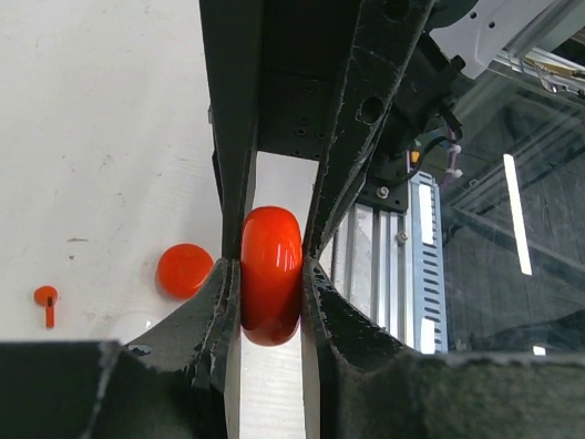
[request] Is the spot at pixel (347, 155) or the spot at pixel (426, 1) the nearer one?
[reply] spot at pixel (426, 1)
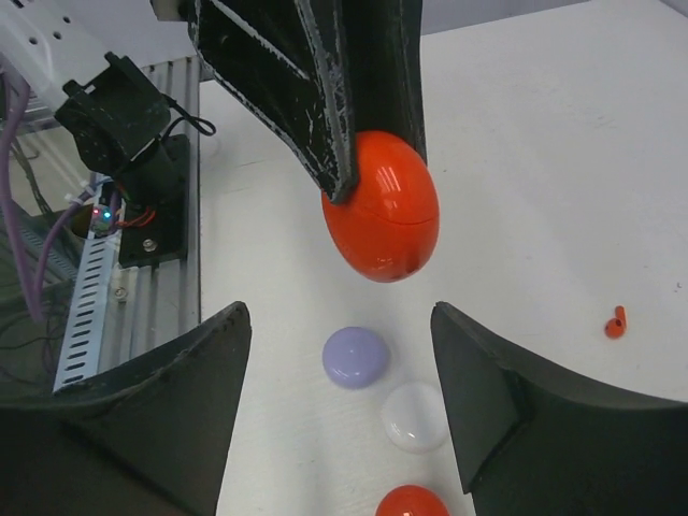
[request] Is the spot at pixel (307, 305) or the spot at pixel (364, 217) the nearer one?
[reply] spot at pixel (364, 217)
